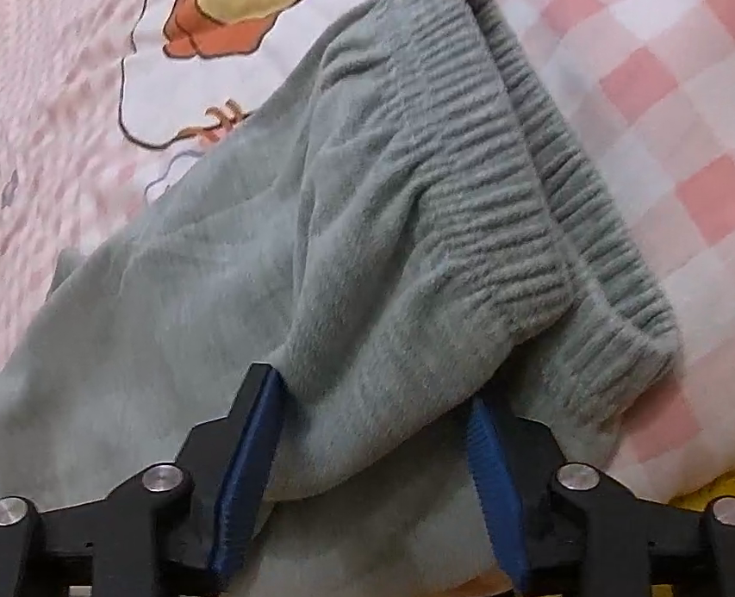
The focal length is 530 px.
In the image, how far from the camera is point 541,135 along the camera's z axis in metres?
0.111

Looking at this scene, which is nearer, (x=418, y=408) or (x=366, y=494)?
(x=418, y=408)

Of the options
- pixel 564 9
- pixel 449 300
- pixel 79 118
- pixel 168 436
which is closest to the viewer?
pixel 449 300

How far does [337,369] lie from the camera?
11.9cm

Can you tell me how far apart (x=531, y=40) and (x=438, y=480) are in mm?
123

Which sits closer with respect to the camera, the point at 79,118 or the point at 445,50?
the point at 445,50

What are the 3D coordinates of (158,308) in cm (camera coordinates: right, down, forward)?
(-8.0, 0.5, 19.3)

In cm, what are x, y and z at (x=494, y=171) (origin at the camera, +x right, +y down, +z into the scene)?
(2.5, -2.5, 10.2)

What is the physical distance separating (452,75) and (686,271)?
68mm

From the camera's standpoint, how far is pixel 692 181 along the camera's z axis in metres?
0.101

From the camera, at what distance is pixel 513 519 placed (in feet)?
0.258

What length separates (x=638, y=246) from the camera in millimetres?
108

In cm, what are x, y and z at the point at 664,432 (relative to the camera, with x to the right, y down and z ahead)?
(6.5, 3.1, 10.3)

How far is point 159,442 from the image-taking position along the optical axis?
0.611 ft

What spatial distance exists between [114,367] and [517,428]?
17.7cm

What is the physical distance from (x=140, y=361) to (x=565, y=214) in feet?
0.548

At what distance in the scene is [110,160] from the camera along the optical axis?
1.007 ft

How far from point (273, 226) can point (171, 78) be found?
185 mm

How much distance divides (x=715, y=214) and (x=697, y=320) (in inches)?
0.94

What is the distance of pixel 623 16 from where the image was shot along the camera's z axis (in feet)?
0.374

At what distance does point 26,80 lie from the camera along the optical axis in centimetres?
60.6

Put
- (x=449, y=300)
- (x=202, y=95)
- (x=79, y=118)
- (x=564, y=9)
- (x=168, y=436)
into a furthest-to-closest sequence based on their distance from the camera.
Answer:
(x=79, y=118)
(x=202, y=95)
(x=168, y=436)
(x=564, y=9)
(x=449, y=300)

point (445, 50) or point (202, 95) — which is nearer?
point (445, 50)
